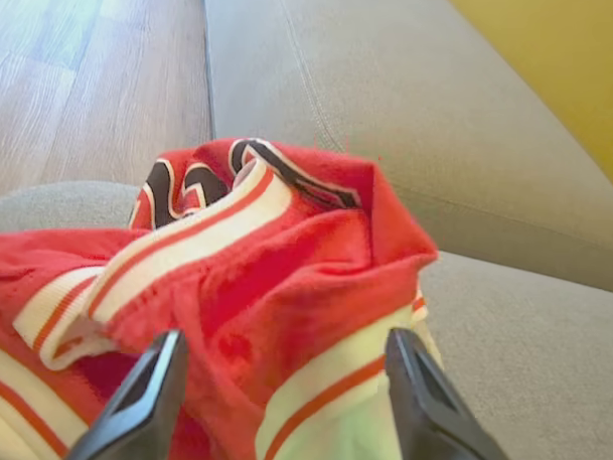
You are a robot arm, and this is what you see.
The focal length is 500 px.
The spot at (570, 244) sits 557 millimeters from the camera.
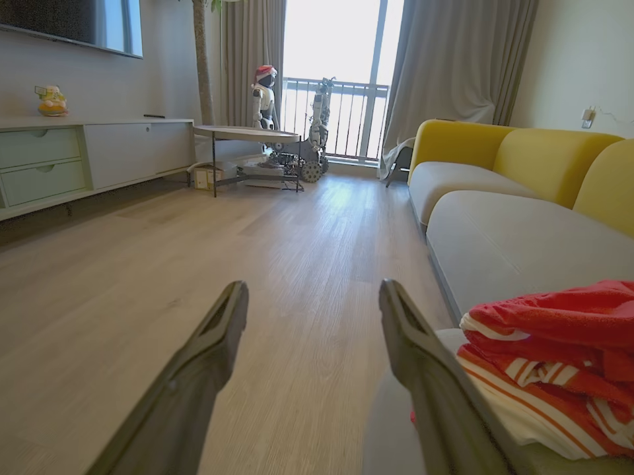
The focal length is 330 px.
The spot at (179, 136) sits 2341 millimeters from the camera.
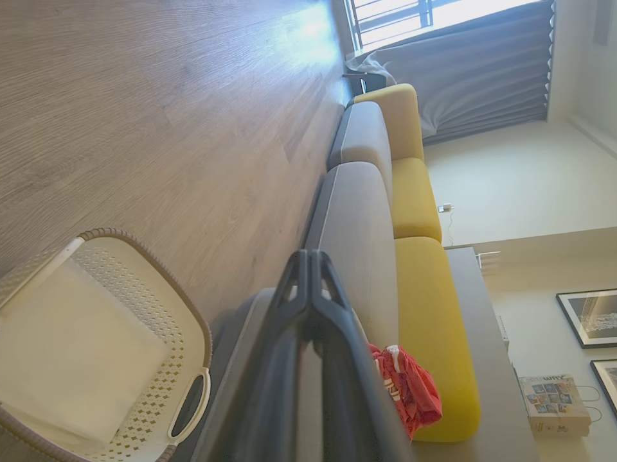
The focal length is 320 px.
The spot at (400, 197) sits 2407 millimeters from the camera.
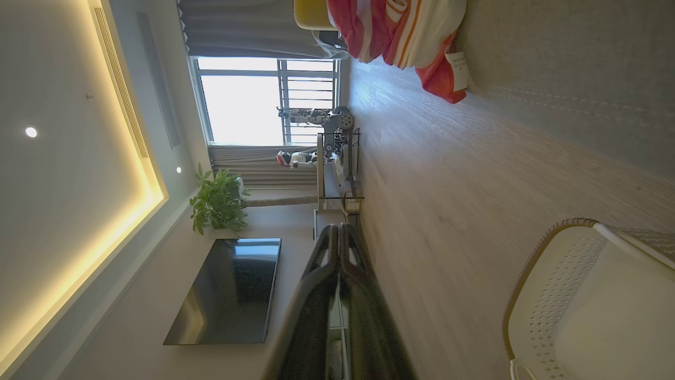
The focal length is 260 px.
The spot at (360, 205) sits 2832 millimeters from the camera.
